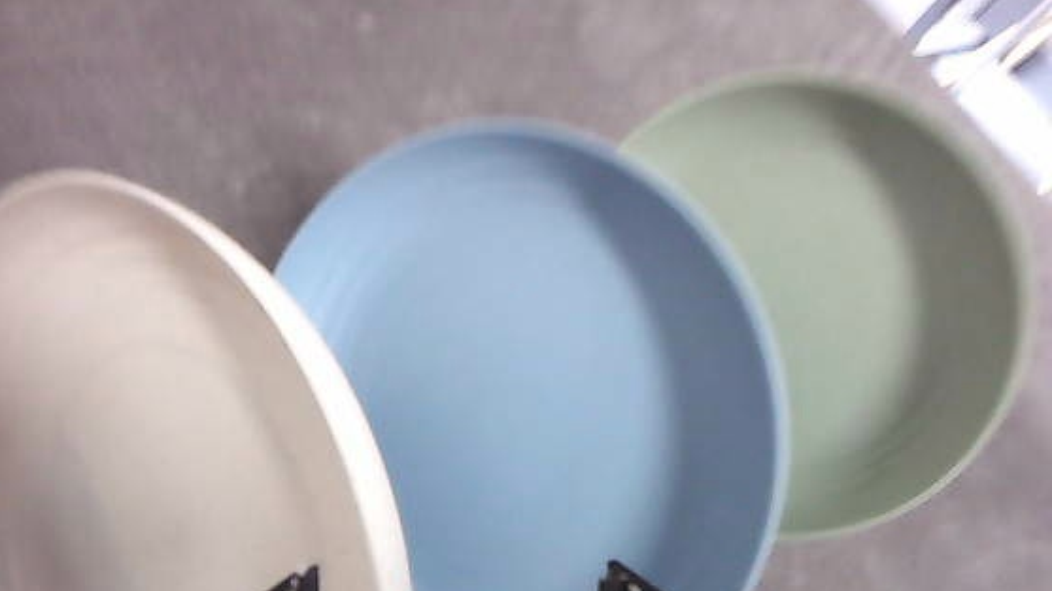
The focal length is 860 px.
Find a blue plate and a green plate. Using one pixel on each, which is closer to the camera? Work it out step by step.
Blue plate: at (550, 342), depth ≈ 28.6 cm
Green plate: at (877, 244), depth ≈ 35.2 cm
Compare the depths: 28.6 < 35.2
Answer: blue plate
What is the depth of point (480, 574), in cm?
30.3
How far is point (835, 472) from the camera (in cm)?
35.8
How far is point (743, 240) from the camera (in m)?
0.378
